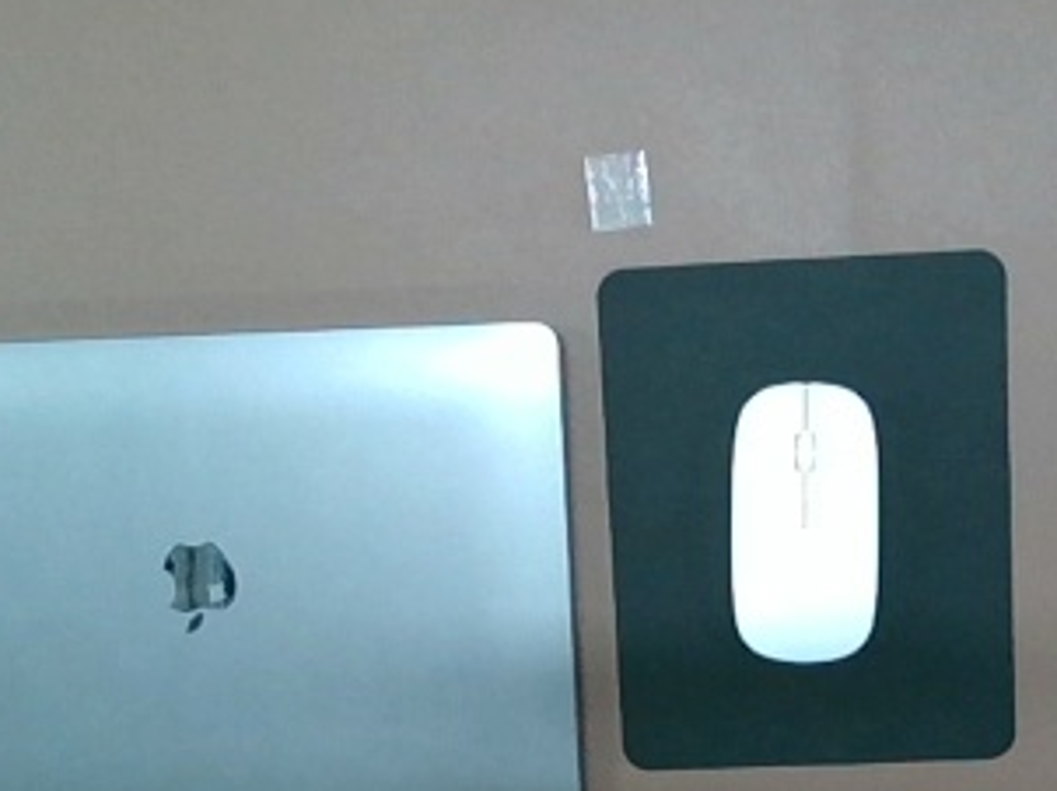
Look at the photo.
which one's actually smaller, the mouse or the silver laptop?
(A) the mouse (B) the silver laptop
Answer: (A)
quick one: does the silver laptop move right or left to get to the mouse?
(A) right (B) left
Answer: (A)
Against the silver laptop, is the mouse down or up in the picture?
(A) down (B) up
Answer: (B)
